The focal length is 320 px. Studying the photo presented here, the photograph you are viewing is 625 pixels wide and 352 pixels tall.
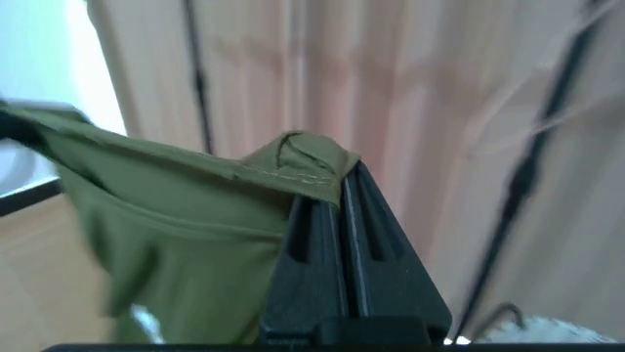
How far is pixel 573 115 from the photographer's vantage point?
56.7 centimetres

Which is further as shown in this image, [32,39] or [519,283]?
[32,39]

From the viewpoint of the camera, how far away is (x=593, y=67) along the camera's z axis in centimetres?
52.4

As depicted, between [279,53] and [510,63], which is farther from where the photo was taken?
[279,53]

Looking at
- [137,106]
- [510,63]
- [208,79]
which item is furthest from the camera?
[137,106]

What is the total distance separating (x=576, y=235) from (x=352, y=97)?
57.7 centimetres

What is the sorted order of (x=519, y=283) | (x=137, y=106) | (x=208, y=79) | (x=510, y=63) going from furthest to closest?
(x=137, y=106)
(x=208, y=79)
(x=519, y=283)
(x=510, y=63)

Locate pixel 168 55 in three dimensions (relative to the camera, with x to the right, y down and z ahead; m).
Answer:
(-0.473, -0.407, 1.043)

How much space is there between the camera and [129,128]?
143.3 cm

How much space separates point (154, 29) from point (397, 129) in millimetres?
852

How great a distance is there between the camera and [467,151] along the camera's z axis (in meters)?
0.699

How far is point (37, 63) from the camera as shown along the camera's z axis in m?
1.435

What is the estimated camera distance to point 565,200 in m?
0.636

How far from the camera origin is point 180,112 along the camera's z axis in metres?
1.165

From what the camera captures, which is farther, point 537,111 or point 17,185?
point 17,185

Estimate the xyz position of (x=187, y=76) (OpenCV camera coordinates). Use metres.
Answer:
(-0.405, -0.332, 1.039)

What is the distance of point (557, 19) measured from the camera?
0.519 metres

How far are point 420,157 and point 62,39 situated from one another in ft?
5.308

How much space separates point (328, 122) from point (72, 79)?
1.408 meters

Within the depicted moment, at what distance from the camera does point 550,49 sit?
1.779ft

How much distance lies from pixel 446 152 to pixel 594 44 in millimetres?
310

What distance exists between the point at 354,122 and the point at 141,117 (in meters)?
0.985

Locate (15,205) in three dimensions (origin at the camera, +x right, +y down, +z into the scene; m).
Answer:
(-1.484, 0.146, 1.555)
